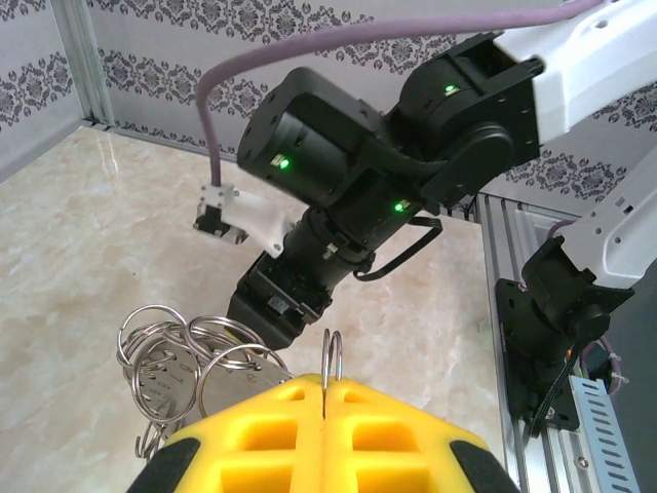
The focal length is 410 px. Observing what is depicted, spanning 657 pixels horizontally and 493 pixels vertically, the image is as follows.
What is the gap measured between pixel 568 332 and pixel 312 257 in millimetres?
289

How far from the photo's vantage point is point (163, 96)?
0.73 meters

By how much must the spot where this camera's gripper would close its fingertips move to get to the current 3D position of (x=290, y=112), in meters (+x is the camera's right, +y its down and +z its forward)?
(-0.017, -0.104, 0.111)

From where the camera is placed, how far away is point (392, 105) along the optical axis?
0.65 meters

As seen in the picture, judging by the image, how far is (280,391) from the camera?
0.08m

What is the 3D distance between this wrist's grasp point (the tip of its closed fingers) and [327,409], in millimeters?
19

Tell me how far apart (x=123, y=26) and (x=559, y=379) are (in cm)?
81.2

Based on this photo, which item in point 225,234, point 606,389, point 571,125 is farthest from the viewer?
point 606,389

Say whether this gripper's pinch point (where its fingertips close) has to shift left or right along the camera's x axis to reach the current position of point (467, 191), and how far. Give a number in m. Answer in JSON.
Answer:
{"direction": "right", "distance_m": 0.083}

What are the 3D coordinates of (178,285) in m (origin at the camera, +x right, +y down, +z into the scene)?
(-0.173, 0.042, 0.486)

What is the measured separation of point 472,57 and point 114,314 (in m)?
0.42

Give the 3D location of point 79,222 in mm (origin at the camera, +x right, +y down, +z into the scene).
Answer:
(-325, -37, 538)

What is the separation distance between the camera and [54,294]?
45.3 cm

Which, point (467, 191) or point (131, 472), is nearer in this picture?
point (467, 191)

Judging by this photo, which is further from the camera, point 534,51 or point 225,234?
point 225,234

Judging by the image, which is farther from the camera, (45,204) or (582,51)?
(45,204)

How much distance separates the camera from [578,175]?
654 mm

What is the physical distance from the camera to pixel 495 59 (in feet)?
0.71

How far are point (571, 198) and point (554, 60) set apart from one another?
575 mm

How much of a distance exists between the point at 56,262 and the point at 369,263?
1.321 ft

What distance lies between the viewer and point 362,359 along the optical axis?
44.7 centimetres

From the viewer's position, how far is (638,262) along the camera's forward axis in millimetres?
350

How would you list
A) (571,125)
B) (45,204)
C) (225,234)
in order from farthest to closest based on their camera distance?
(45,204)
(225,234)
(571,125)

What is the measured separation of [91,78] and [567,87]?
77.9cm

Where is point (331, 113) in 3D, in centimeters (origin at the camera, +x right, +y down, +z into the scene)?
(0.5, -6.9, 20.4)

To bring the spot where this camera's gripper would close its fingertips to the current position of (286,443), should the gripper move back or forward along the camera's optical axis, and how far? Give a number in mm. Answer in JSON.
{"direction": "back", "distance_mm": 20}

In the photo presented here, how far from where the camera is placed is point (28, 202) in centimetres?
55.2
